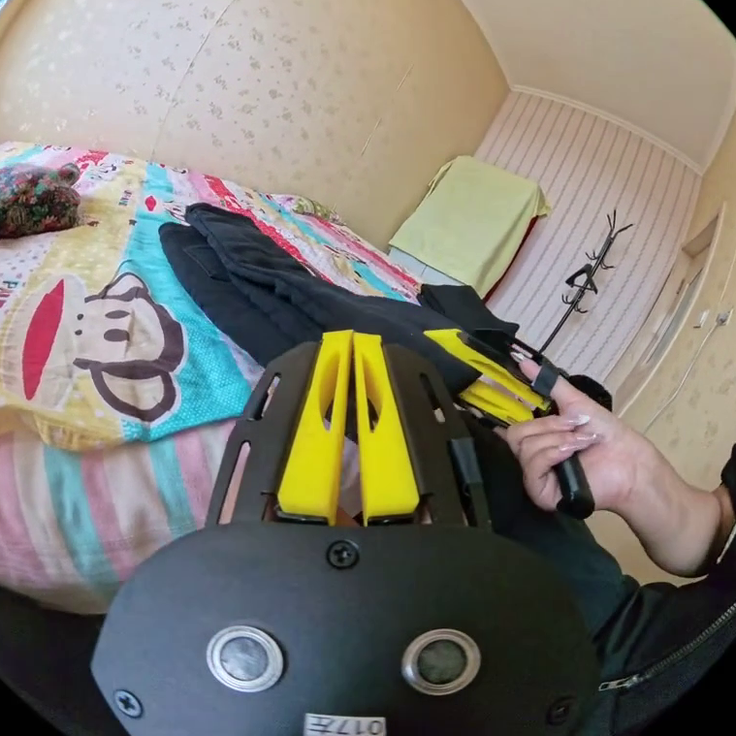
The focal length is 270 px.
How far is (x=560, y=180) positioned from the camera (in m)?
1.93

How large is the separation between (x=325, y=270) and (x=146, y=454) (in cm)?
66.2

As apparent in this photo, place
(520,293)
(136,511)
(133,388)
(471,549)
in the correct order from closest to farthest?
(471,549) → (136,511) → (133,388) → (520,293)

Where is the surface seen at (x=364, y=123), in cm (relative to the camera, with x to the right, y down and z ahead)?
(-0.5, -178.0, 149.7)

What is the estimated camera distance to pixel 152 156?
88.7 cm

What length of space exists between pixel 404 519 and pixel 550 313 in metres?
2.84

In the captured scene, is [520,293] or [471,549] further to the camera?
[520,293]

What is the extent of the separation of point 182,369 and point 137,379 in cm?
4.4

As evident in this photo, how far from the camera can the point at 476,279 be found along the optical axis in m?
2.12

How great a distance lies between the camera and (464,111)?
6.116 ft

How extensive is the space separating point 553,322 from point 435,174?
1855mm

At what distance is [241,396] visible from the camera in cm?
22.7

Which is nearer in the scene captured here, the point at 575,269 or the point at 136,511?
the point at 136,511

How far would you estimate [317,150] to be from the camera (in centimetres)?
147.3

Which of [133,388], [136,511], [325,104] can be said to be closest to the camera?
[136,511]

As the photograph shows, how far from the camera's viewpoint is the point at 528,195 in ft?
6.12

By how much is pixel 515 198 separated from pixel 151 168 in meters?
2.66

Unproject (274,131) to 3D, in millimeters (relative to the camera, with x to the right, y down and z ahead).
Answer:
(-564, -1446, 1215)

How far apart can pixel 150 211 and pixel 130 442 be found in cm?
61.3

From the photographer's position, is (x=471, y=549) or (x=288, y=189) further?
(x=288, y=189)

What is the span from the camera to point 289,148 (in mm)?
1352

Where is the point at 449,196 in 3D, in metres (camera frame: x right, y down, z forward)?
(0.801, -1.611, 2.214)

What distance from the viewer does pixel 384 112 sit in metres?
1.51
